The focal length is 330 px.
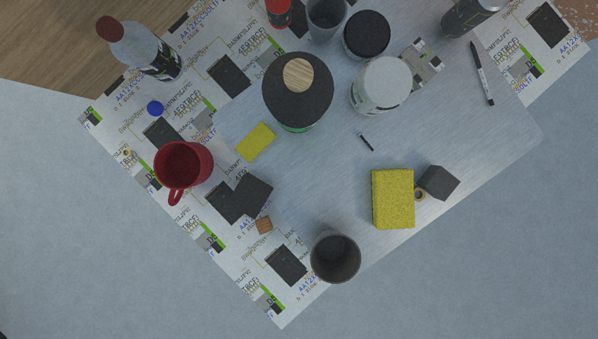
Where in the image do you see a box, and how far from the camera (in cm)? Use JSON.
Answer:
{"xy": [421, 63], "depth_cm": 56.8}

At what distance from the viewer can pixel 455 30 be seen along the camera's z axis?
1.928ft

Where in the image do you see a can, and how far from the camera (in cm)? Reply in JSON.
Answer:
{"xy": [366, 35], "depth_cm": 59.0}

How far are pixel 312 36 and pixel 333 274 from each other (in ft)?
1.432

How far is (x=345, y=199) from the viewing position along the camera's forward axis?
25.36 inches

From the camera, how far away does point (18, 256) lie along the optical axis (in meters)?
1.353

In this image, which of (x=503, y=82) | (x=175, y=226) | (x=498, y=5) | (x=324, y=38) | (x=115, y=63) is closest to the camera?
(x=498, y=5)

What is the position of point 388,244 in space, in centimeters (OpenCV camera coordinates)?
(17.7, 14.7, 65.1)

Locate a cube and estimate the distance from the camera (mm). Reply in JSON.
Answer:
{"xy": [249, 195], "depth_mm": 583}

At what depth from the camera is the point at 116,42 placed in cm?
44.6

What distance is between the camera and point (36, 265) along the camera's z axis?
1.357 meters

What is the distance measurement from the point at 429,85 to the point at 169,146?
49.4 cm

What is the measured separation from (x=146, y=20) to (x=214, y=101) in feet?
0.870

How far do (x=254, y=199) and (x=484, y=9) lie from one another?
471mm

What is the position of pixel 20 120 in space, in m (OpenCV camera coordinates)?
(-1.113, -0.196, 1.318)

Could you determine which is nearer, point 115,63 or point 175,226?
point 115,63

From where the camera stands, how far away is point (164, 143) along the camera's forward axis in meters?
0.635

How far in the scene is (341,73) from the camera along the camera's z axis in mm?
628

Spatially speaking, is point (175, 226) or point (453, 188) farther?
point (175, 226)

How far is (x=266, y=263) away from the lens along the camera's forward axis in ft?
2.139
